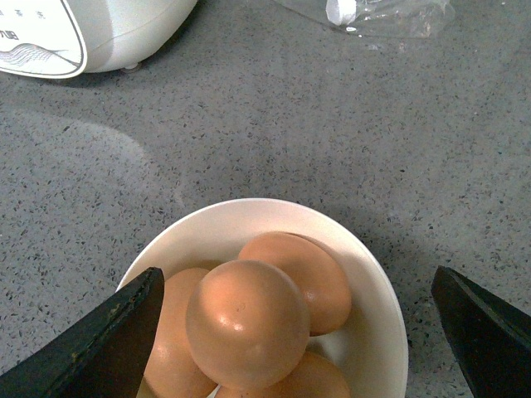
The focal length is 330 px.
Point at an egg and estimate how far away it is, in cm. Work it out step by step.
Pixel: (247, 315)
Opposite edges: (186, 324), (309, 324)
Apparent size = 309 - 186 = 123 px
Actual size: about 3.8 cm
Depth = focal length * actual size / apparent size = 330 * 3.8 / 123 = 10.2 cm
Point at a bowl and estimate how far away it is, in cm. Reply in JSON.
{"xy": [220, 232], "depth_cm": 15.8}
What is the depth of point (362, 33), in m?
0.297
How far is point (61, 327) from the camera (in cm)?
17.8
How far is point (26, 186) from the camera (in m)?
0.229
